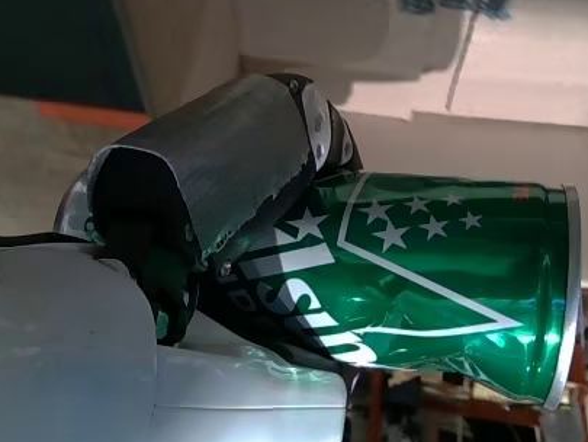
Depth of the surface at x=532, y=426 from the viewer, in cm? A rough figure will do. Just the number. 141
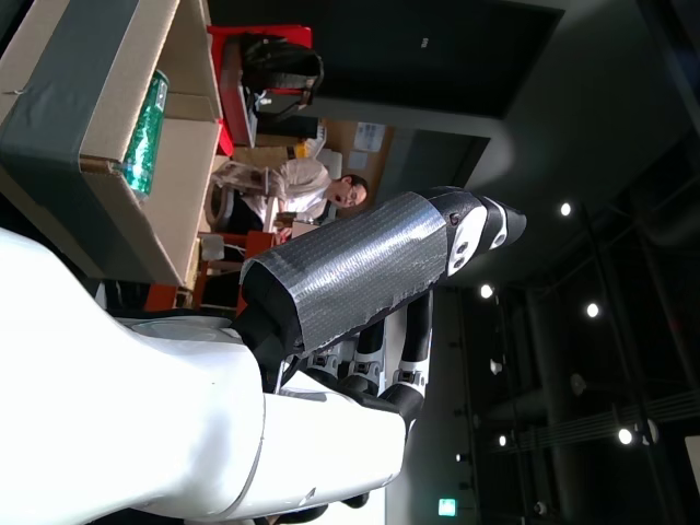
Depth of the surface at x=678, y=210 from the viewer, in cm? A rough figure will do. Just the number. 368
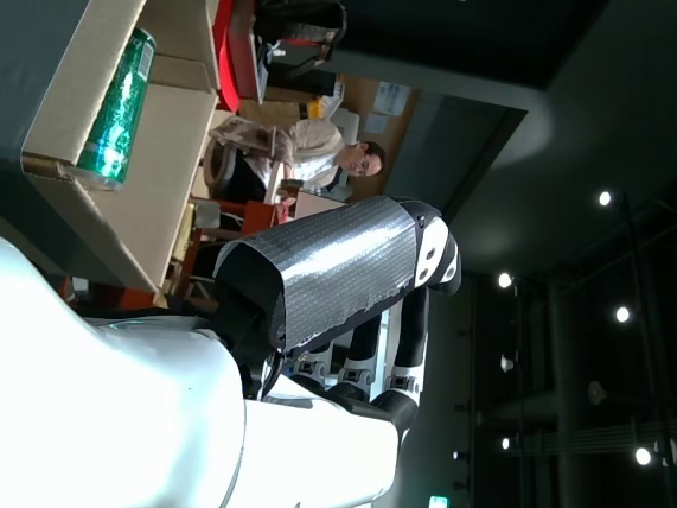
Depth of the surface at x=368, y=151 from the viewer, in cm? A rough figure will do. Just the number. 253
